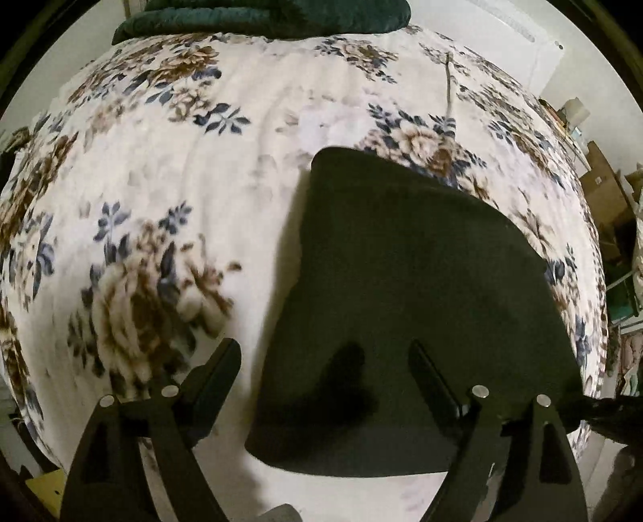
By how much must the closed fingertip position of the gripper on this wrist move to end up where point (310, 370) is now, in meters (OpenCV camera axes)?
(-0.009, 0.026, 0.010)

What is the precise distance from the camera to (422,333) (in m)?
0.159

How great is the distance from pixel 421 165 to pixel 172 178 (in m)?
0.266

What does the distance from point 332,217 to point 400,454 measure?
0.584ft

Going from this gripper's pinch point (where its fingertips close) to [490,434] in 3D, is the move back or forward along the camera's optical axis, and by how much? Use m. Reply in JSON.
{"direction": "back", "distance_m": 0.084}

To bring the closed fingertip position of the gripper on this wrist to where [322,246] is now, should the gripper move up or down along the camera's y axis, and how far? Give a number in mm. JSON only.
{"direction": "up", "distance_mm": 51}

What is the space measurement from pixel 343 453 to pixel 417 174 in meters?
0.238

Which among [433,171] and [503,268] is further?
[433,171]

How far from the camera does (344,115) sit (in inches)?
10.02

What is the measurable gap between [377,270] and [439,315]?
0.058m

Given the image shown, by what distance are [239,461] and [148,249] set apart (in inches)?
7.29

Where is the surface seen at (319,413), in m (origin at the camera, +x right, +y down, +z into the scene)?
(-0.004, 0.087, 0.131)

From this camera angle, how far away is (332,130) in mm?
242

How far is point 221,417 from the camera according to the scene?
14.2 cm

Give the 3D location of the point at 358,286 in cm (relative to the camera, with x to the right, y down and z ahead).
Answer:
(2.2, 1.0, 16.3)

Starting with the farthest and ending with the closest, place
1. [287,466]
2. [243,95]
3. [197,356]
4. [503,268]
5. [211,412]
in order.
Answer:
[243,95], [503,268], [197,356], [287,466], [211,412]

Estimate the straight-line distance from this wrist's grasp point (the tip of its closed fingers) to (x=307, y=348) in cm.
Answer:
2.3

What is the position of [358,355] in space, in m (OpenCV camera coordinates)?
(0.021, 0.054, 0.147)

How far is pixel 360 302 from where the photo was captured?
16.0cm

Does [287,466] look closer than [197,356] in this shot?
Yes

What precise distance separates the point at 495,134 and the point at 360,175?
0.356 metres

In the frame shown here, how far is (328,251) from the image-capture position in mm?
170

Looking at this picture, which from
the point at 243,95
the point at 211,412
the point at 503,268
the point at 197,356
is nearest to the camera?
the point at 211,412

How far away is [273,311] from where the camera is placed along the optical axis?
0.173 m

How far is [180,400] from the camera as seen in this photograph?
64mm

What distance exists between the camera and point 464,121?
1.016ft

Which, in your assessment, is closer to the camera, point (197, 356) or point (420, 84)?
point (197, 356)
